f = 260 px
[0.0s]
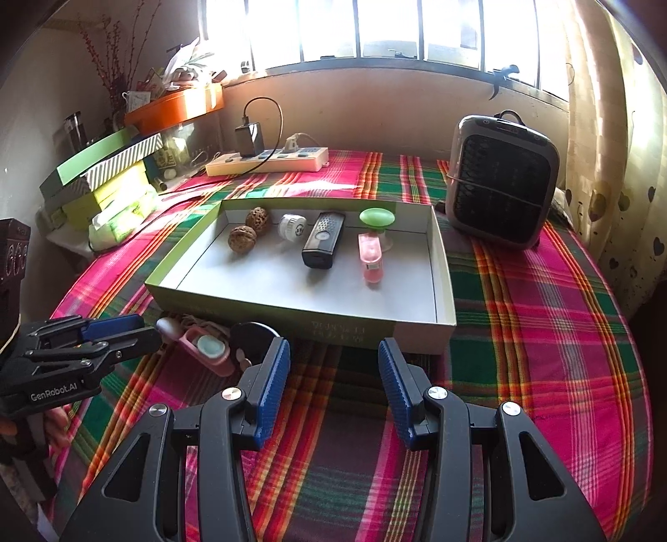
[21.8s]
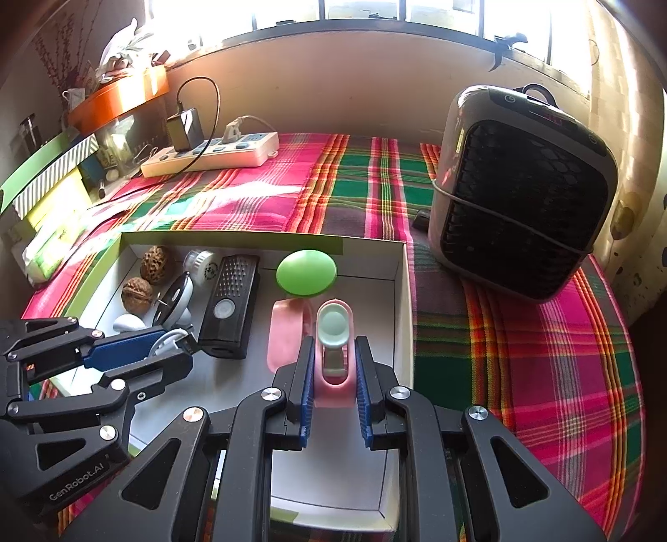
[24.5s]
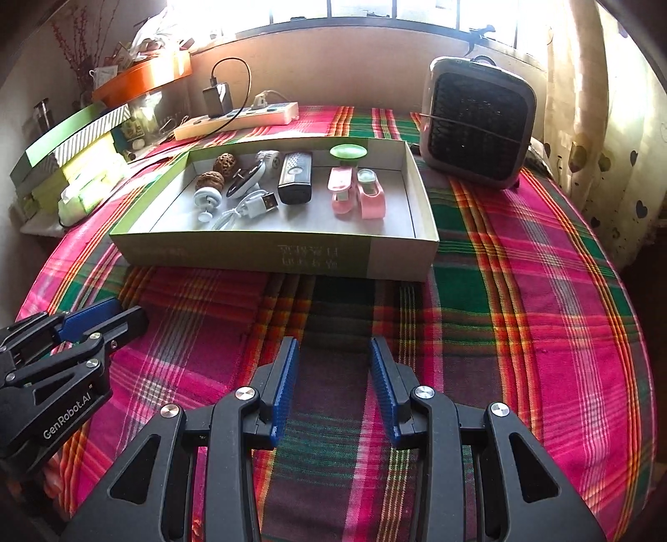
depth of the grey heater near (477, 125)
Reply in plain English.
Looks like 7.1 inches.
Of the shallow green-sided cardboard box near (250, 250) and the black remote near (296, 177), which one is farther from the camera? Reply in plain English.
The black remote is the farther one.
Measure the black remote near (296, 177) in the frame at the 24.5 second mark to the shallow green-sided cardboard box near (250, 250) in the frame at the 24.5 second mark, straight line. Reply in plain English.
Best guess: 3.3 inches.
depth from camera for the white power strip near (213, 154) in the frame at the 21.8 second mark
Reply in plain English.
That's 11.8 inches.
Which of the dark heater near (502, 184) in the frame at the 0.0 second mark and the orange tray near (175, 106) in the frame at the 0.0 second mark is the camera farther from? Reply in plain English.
The orange tray is farther.
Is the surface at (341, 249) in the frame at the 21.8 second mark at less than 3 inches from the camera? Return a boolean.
False
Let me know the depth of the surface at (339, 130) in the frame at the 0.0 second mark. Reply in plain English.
Approximately 20.9 inches.
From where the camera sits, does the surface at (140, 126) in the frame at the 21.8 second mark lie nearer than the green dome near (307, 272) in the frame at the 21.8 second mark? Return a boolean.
False
